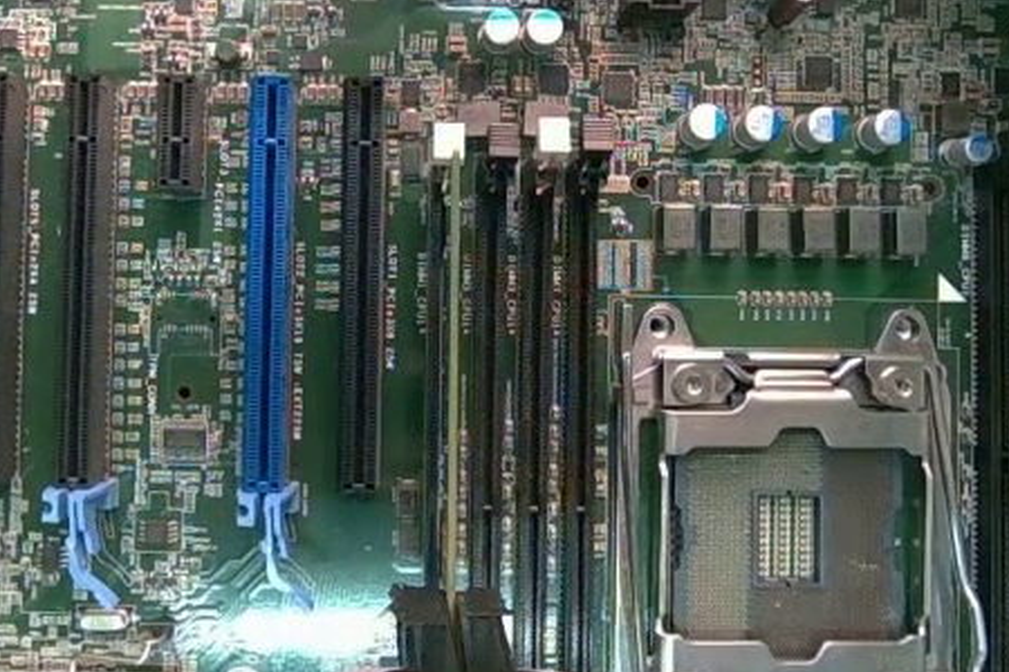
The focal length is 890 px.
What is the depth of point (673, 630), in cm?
19.4
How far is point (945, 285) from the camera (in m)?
0.20
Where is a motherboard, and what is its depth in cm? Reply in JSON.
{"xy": [211, 471], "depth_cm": 19.8}
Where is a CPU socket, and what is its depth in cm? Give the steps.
Location: (792, 514)
Opposite edges: (617, 534), (960, 540)
Size in the image = √((960 − 617)² + (540 − 534)²) = 343 px
Physical size ≈ 7.7 cm
Distance from the camera = focal length × physical size / size in the image = 890 × 7.7 / 343 = 20.0 cm
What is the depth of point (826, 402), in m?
0.19
